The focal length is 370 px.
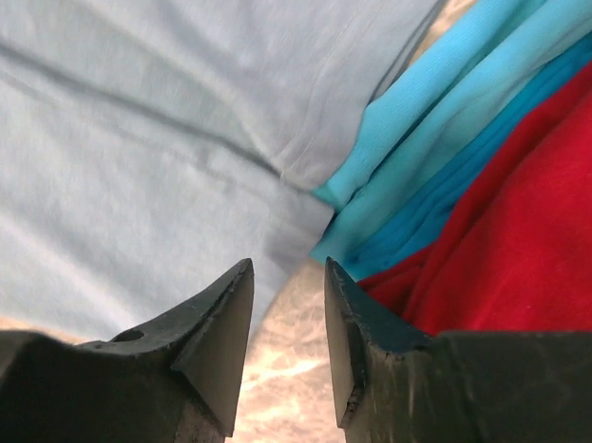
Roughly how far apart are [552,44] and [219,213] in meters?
0.14

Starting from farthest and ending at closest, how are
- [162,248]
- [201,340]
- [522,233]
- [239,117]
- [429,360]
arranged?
[162,248], [239,117], [522,233], [201,340], [429,360]

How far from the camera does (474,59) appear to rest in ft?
0.43

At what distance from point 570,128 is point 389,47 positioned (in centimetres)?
6.6

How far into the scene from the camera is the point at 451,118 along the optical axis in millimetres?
136

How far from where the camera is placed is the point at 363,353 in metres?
0.06

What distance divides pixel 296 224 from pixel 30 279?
12.3 centimetres

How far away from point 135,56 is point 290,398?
7.93 inches

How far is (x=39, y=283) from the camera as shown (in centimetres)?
17.1

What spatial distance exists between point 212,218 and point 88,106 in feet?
0.21

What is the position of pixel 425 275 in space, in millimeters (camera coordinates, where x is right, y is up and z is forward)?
(41, -17, 117)

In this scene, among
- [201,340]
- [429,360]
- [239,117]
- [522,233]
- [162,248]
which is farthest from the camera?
[162,248]

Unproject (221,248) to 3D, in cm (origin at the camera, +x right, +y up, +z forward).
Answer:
(-3.4, -1.2, 17.1)

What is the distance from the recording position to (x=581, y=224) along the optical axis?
10.0cm

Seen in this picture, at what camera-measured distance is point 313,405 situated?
0.769 feet

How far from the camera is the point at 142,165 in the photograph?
15.0cm

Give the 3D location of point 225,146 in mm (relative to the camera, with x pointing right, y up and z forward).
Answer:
(-28, 30, 149)

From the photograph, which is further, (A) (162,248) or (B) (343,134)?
(A) (162,248)

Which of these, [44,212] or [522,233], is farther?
[44,212]

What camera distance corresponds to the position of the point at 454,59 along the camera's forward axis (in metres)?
0.13

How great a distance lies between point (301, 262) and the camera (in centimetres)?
18.1

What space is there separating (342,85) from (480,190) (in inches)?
2.41
